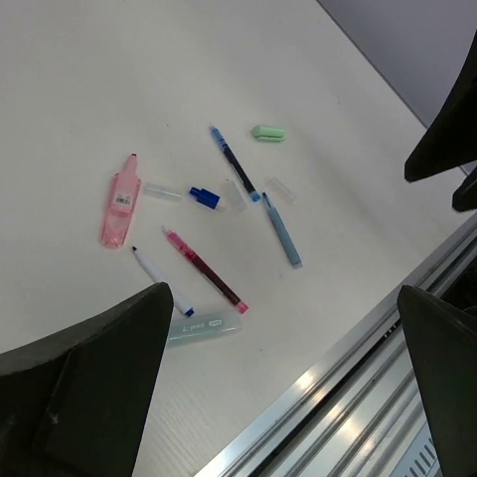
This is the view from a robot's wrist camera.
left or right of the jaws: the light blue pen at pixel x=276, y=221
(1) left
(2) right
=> 1
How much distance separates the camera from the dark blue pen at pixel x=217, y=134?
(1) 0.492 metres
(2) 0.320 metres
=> 1
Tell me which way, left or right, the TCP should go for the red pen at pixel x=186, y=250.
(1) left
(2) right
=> 1
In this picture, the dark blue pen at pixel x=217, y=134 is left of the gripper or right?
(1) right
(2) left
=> 2
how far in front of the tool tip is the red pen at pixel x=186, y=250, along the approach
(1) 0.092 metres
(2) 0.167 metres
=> 2
